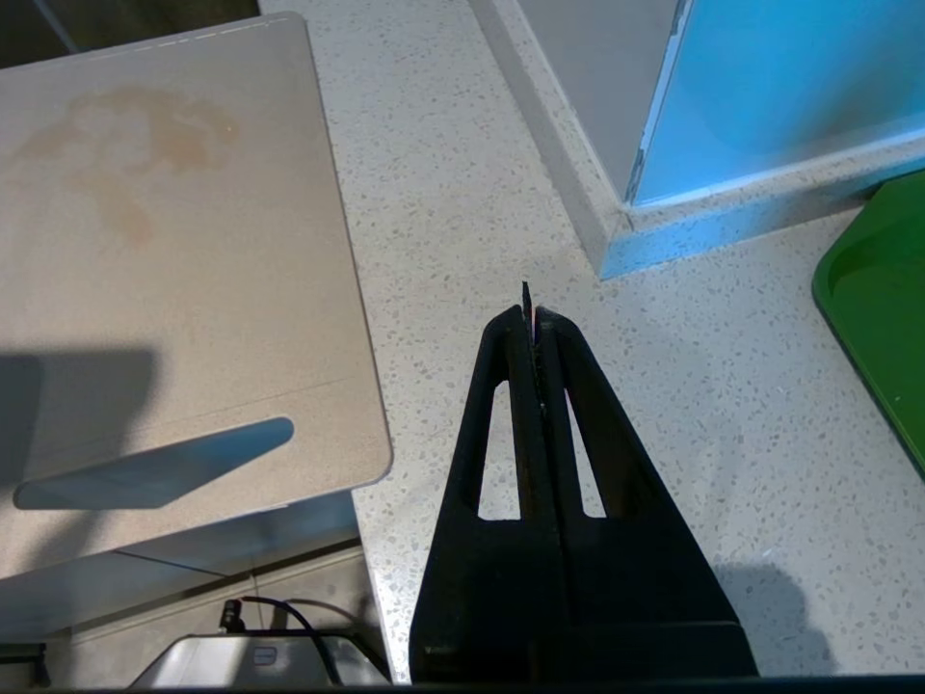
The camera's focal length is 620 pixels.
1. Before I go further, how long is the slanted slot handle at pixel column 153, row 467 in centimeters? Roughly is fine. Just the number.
13
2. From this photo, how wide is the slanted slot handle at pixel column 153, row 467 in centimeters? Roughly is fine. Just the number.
3
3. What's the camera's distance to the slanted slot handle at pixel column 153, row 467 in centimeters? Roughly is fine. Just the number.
34
